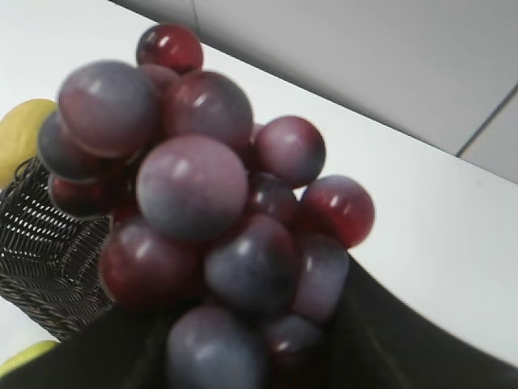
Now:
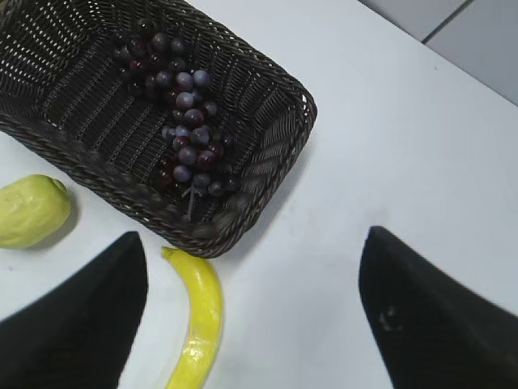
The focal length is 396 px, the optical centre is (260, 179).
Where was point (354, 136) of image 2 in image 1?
[397, 266]
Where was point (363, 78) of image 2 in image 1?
[396, 199]
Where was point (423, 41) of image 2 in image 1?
[457, 154]
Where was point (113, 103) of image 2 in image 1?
hidden
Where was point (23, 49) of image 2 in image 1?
[42, 207]
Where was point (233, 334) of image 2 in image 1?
out of view
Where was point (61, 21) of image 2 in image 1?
hidden
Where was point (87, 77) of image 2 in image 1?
[107, 226]
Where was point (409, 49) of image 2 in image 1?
[443, 164]
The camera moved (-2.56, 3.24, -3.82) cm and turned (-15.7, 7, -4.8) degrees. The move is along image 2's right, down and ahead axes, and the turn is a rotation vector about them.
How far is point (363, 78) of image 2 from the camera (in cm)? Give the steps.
Same point in image 1: (396, 199)
Lens distortion: small
With the camera's turn undone = (396, 199) rotated by (15.7, -7, 4.8) degrees = (348, 99)
Disparity in y = 99 - 78 = 21 px
Pixels from centre = 99 - 179 = -80 px
Depth = (focal length * move down - pixels from centre * move ahead) / disparity = (396 * 3.24 - (-80) * (-3.82)) / 21 = (1283.04 - 305.6) / 21 = 977.44 / 21 = 46.5 cm
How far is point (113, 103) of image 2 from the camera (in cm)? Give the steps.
Same point in image 1: hidden, so can't triangulate
Depth ≈ 44.5 cm
